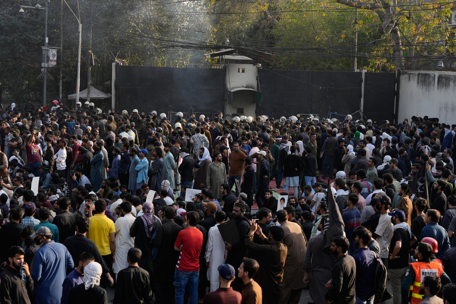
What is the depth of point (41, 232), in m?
9.93
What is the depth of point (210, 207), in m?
12.63
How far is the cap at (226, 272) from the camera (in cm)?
860.0
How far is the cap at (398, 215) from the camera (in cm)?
1200.0
